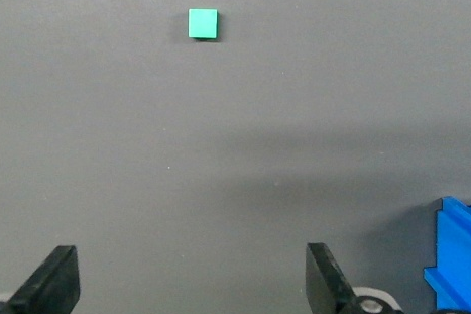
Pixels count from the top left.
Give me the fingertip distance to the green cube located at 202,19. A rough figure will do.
Approx. 15 inches.

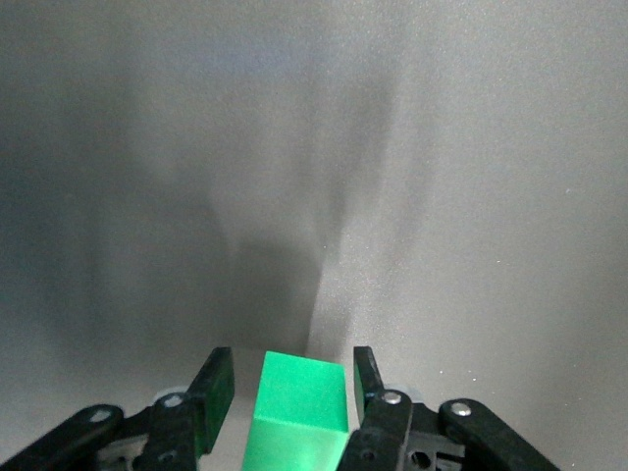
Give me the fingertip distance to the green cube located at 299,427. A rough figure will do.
Approx. 1 inch.

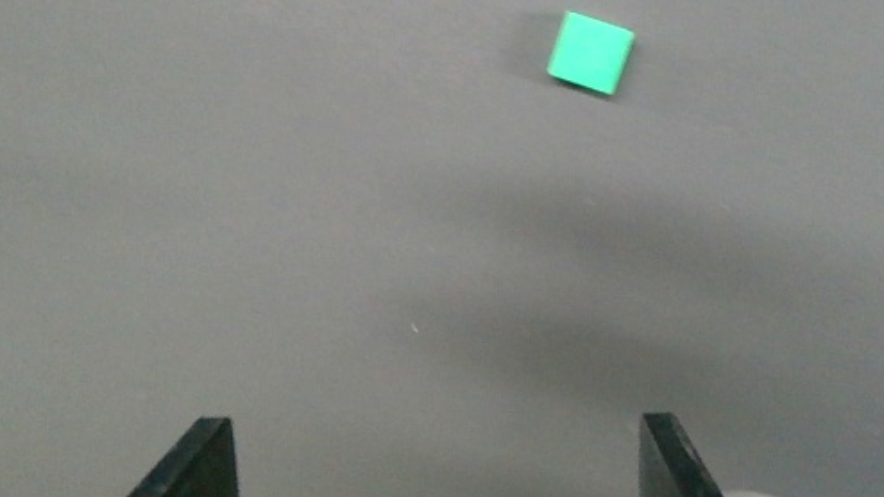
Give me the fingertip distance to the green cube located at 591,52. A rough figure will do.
Approx. 11 inches.

